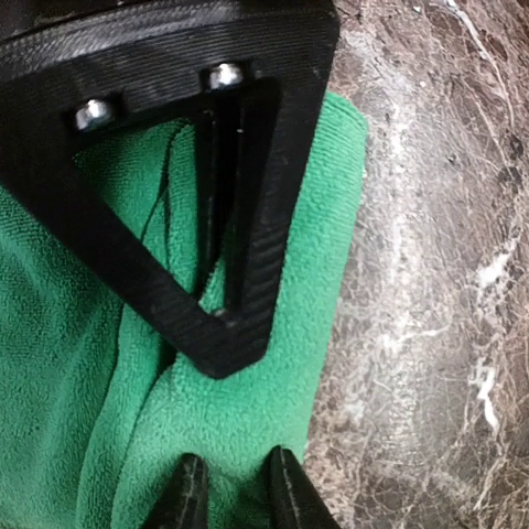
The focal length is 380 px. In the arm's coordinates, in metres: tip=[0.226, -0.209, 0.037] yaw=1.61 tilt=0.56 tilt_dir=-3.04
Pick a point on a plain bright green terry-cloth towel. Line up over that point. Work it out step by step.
Plain bright green terry-cloth towel: at (42, 408)
Going straight down, the gripper lands at: (241, 435)
Offset right in the picture: about -0.068 m
Offset up in the picture: about 0.010 m
Picture right, in the arm's axes = (cos(yaw), sin(yaw)) = (cos(1.61), sin(1.61)) = (-0.039, 0.999)
Picture up, in the arm's axes = (-sin(yaw), cos(yaw)) = (-0.999, -0.039)
Move = offset right * picture right + offset up * picture up = -0.068 * (-0.039, 0.999) + 0.010 * (-0.999, -0.039) = (-0.007, -0.068) m
Goal = tip + move = (0.226, -0.209) + (-0.007, -0.068) = (0.219, -0.277) m
Length of the move = sqrt((-0.007)^2 + (-0.068)^2) = 0.068 m
Already lined up (within 0.02 m)? 0.068 >= 0.02, so no
